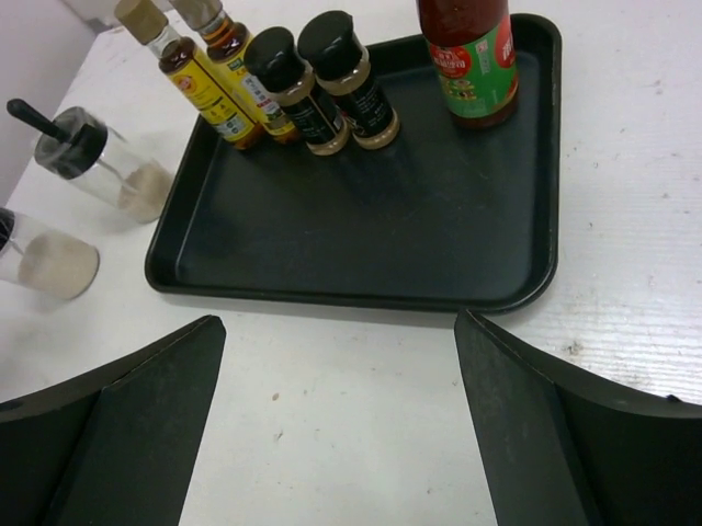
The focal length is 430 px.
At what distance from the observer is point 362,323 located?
1.007 ft

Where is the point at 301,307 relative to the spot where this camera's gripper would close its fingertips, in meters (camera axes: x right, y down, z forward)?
(-0.035, 0.012, 0.184)

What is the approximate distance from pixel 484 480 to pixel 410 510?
4.6 cm

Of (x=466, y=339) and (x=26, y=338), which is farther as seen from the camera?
(x=26, y=338)

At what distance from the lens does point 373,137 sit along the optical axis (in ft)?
1.15

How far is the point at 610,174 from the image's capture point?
0.904ft

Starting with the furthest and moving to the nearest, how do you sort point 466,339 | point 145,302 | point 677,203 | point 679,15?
1. point 145,302
2. point 679,15
3. point 677,203
4. point 466,339

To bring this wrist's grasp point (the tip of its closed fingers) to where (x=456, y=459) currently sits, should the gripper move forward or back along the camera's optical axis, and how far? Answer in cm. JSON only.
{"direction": "forward", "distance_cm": 10.0}

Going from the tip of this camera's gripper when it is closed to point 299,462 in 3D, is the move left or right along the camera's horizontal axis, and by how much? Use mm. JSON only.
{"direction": "left", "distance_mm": 30}

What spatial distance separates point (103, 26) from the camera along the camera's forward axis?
74.2 centimetres

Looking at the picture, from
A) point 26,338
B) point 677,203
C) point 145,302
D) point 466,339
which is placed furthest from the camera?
point 26,338

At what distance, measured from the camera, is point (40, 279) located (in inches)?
16.39

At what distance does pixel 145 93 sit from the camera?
56.2 centimetres

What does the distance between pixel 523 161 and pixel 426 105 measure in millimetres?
101

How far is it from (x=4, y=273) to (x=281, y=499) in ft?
1.09

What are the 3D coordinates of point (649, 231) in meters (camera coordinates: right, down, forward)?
(0.176, -0.021, 0.253)

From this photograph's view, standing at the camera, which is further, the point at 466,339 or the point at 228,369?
the point at 228,369

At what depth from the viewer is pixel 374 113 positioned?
33.0cm

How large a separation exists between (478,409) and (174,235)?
14.27 inches

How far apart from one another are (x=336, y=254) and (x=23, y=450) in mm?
282

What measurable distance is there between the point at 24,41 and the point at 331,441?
78.5 cm

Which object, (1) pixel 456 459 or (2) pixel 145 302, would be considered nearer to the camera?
(1) pixel 456 459

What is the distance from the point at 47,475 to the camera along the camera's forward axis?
65 mm

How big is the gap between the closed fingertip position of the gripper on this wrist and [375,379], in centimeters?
15.0

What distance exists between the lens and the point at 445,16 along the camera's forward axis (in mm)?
245

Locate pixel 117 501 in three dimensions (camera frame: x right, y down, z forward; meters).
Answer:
(-0.046, 0.046, 0.083)

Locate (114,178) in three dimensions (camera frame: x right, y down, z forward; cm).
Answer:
(-22.0, -8.2, 39.5)
